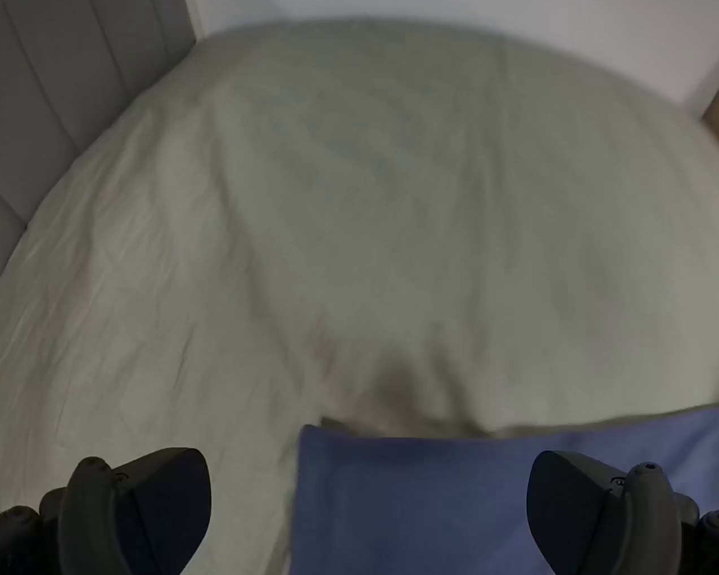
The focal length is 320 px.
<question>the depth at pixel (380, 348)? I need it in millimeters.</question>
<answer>186 mm</answer>
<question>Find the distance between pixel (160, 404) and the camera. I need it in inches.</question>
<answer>6.7 in</answer>
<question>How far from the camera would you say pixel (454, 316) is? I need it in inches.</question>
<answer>7.7 in</answer>
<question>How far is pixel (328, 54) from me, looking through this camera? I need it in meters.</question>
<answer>0.418 m</answer>
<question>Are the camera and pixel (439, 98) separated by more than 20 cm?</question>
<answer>yep</answer>
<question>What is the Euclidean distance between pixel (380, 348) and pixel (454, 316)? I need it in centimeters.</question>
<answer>5.2 cm</answer>
